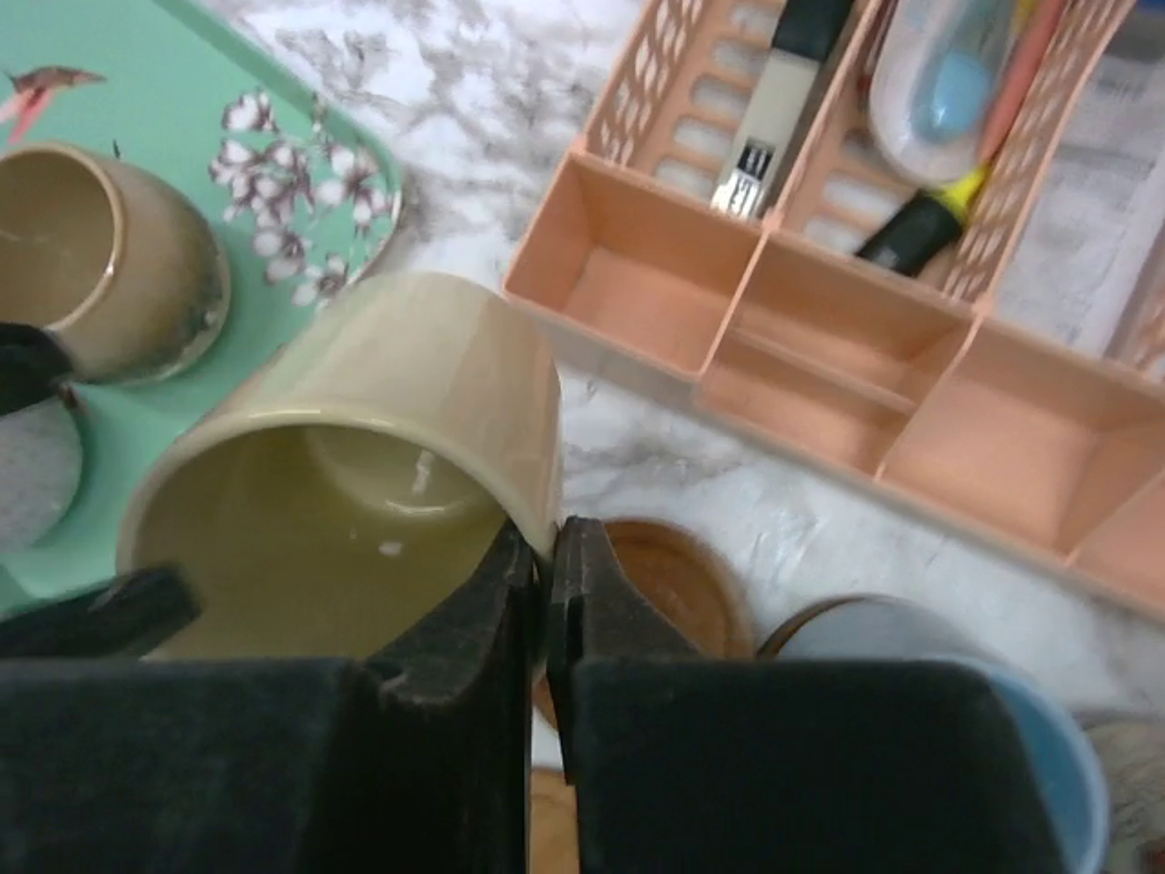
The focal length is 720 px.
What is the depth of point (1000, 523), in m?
0.30
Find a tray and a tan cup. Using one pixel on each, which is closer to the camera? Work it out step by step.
Tray: at (297, 190), depth ≈ 38.0 cm
Tan cup: at (111, 263), depth ≈ 28.5 cm
Depths: 28.5 < 38.0
Closer: tan cup
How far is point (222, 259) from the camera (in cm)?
34.4
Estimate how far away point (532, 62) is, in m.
0.38
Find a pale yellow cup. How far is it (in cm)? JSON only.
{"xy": [346, 490], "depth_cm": 19.8}
